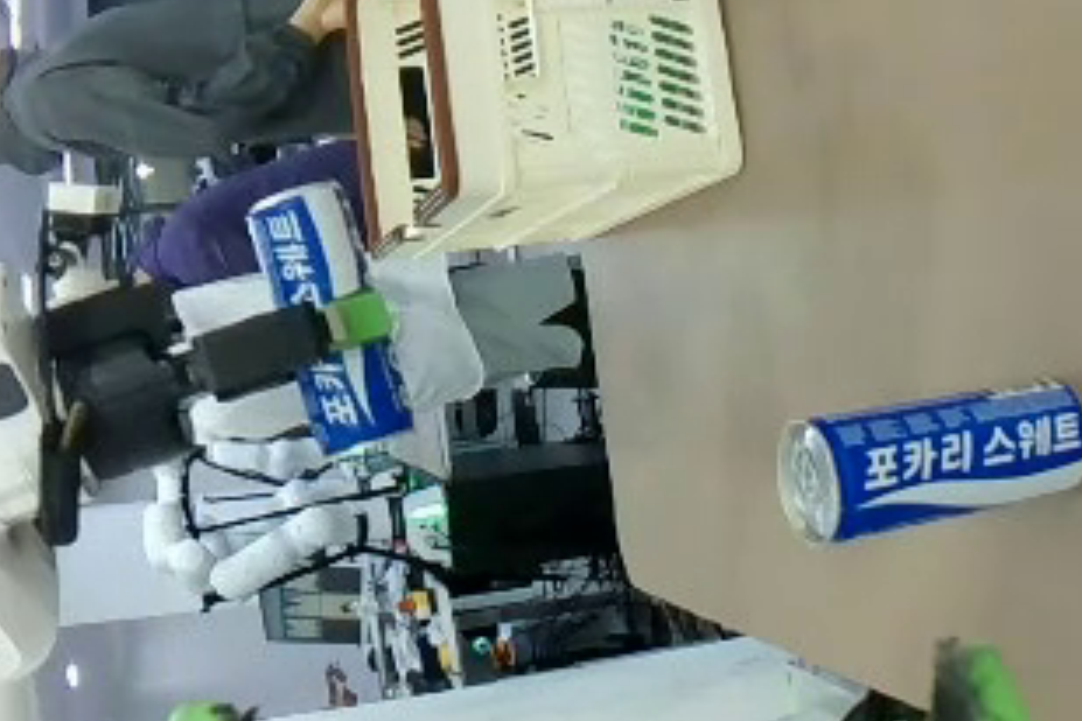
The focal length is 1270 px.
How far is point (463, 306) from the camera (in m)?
2.074
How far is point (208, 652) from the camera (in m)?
4.963
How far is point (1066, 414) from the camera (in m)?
0.516
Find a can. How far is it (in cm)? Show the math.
Pixel: (901, 467)
Edges: (925, 400), (945, 517)
Apparent size = √((945 − 925)² + (517 − 400)²) = 119 px
Real size ≈ 4.9 cm
Distance from the camera = focal length × real size / apparent size = 1270 × 4.9 / 119 = 52.3 cm
